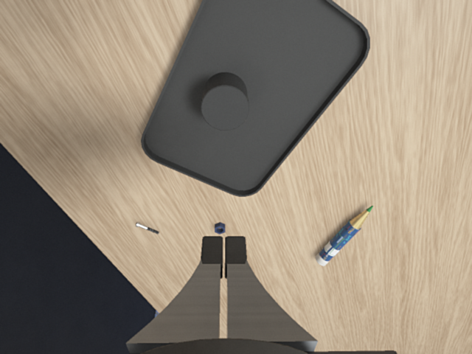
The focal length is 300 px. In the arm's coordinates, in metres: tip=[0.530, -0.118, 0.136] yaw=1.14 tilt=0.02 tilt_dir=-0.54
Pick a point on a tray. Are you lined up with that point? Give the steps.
Tray: at (276, 76)
Going straight down, the gripper lands at: (225, 117)
Error right in the picture ~ 0.042 m
Error up in the picture ~ 0.024 m
Picture right, in the arm's axes = (cos(yaw), sin(yaw)) = (cos(1.14), sin(1.14)) = (0.418, 0.909)
Picture up, in the arm's axes = (-sin(yaw), cos(yaw)) = (-0.909, 0.418)
Move = error right * picture right + error up * picture up = 0.042 * (0.418, 0.909) + 0.024 * (-0.909, 0.418) = (-0.004, 0.048) m
Target = tip + move = (0.530, -0.118) + (-0.004, 0.048) = (0.526, -0.070) m
Length of the move = sqrt((-0.004)**2 + 0.048**2) = 0.048 m
Lined up (within 0.02 m)? 0.048 >= 0.02, so no
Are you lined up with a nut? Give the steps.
Nut: at (221, 226)
Going straight down, the gripper lands at: (225, 117)
Error right in the picture ~ -0.004 m
Error up in the picture ~ -0.154 m
Picture right, in the arm's axes = (cos(yaw), sin(yaw)) = (cos(1.14), sin(1.14)) = (0.418, 0.909)
Picture up, in the arm's axes = (-sin(yaw), cos(yaw)) = (-0.909, 0.418)
Move = error right * picture right + error up * picture up = -0.004 * (0.418, 0.909) + (-0.154) * (-0.909, 0.418) = (0.138, -0.068) m
Target = tip + move = (0.530, -0.118) + (0.138, -0.068) = (0.668, -0.186) m
Length of the move = sqrt(0.138**2 + (-0.068)**2) = 0.154 m
Lined up (within 0.02 m)? 0.154 >= 0.02, so no
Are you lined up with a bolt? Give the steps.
Bolt: at (146, 228)
Going straight down, the gripper lands at: (225, 117)
Error right in the picture ~ -0.093 m
Error up in the picture ~ -0.159 m
Picture right, in the arm's axes = (cos(yaw), sin(yaw)) = (cos(1.14), sin(1.14)) = (0.418, 0.909)
Picture up, in the arm's axes = (-sin(yaw), cos(yaw)) = (-0.909, 0.418)
Move = error right * picture right + error up * picture up = -0.093 * (0.418, 0.909) + (-0.159) * (-0.909, 0.418) = (0.106, -0.151) m
Target = tip + move = (0.530, -0.118) + (0.106, -0.151) = (0.636, -0.269) m
Length of the move = sqrt(0.106**2 + (-0.151)**2) = 0.184 m
Lined up (within 0.02 m)? 0.184 >= 0.02, so no
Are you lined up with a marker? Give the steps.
Marker: at (342, 237)
Going straight down, the gripper lands at: (225, 117)
Error right in the picture ~ 0.140 m
Error up in the picture ~ -0.164 m
Picture right, in the arm's axes = (cos(yaw), sin(yaw)) = (cos(1.14), sin(1.14)) = (0.418, 0.909)
Picture up, in the arm's axes = (-sin(yaw), cos(yaw)) = (-0.909, 0.418)
Move = error right * picture right + error up * picture up = 0.140 * (0.418, 0.909) + (-0.164) * (-0.909, 0.418) = (0.208, 0.059) m
Target = tip + move = (0.530, -0.118) + (0.208, 0.059) = (0.738, -0.059) m
Length of the move = sqrt(0.208**2 + 0.059**2) = 0.216 m
Lined up (within 0.02 m)? 0.216 >= 0.02, so no
